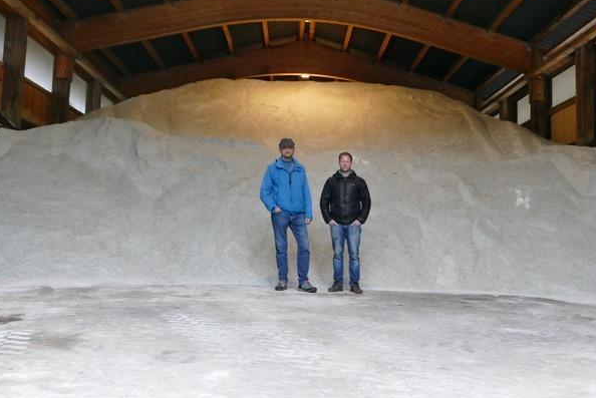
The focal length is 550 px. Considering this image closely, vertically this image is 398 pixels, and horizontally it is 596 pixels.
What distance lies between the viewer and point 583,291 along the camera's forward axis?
5653mm

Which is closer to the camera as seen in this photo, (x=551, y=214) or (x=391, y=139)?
(x=551, y=214)

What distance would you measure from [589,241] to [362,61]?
10.2 m

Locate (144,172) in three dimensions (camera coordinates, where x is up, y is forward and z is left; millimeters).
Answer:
(408, 8548, 2392)

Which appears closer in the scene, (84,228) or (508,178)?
(84,228)

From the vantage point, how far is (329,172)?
8.82 metres

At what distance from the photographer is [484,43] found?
1210 centimetres

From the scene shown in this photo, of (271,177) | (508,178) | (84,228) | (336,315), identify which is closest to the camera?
(336,315)

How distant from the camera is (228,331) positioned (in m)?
2.88

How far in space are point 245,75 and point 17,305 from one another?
1254 centimetres

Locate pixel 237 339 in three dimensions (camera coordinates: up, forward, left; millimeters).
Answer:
(-689, 2681, 298)

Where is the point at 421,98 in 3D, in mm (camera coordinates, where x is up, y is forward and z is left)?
(2322, 12630, -2867)

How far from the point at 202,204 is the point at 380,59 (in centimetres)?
956

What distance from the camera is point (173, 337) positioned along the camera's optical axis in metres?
2.67

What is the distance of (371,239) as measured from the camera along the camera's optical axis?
686 centimetres

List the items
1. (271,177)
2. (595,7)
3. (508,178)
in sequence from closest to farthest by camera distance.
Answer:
(271,177) < (508,178) < (595,7)

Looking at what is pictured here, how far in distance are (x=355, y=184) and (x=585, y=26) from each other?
7550 mm

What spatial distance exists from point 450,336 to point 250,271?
357cm

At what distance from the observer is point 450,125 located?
1114cm

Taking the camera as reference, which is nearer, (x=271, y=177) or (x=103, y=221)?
(x=271, y=177)

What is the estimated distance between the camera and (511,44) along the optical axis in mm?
12170

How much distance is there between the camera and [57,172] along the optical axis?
26.9ft

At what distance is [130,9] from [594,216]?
9.92m
